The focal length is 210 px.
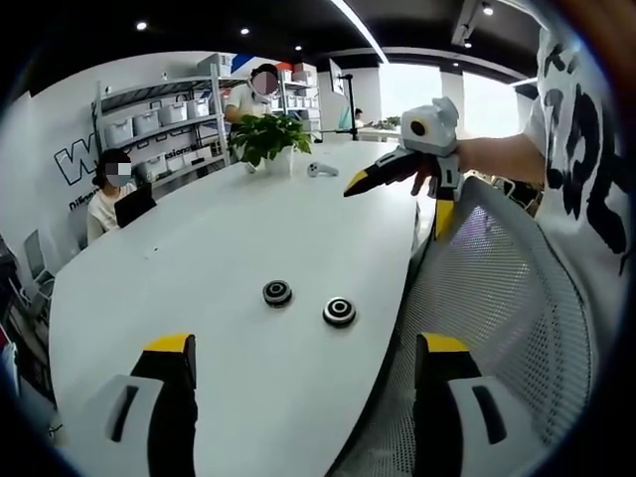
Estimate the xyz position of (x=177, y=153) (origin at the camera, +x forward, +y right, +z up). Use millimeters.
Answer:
(2205, -1853, 1191)

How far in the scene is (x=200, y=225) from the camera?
0.56 meters

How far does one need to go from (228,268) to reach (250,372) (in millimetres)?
221

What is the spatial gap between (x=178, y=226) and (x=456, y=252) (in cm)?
72.7

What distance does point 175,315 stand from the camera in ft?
0.94

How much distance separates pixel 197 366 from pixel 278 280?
18.1cm

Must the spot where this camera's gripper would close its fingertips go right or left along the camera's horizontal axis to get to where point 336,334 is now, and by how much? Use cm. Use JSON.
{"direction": "right", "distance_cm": 2.4}

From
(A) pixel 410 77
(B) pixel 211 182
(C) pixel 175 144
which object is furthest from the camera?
(A) pixel 410 77

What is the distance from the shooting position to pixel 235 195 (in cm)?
74.8

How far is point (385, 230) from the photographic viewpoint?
455 mm

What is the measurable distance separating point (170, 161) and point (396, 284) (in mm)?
2604

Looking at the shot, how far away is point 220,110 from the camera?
1.97 m

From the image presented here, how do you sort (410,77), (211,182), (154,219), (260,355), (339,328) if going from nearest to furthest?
(260,355) → (339,328) → (154,219) → (211,182) → (410,77)

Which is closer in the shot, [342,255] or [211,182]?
[342,255]

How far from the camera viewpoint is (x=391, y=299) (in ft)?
0.96

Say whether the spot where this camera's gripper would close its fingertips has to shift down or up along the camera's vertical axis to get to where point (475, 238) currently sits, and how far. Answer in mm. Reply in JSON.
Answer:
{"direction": "up", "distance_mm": 63}

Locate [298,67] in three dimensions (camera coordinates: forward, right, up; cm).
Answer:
(346.3, -37.0, 387.7)

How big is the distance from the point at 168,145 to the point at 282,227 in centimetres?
270.2

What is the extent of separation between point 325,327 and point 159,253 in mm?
473

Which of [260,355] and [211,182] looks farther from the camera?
[211,182]

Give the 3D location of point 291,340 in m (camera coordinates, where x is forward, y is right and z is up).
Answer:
(0.251, -0.031, -0.127)

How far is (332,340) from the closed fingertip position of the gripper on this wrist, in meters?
0.15

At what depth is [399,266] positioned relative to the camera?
35.0 cm

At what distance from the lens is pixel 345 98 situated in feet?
13.87

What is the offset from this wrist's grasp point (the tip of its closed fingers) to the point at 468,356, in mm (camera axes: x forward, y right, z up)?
(-47, 68, 5)

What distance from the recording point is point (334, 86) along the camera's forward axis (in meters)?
1.59

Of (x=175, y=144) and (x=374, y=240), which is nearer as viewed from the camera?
(x=374, y=240)
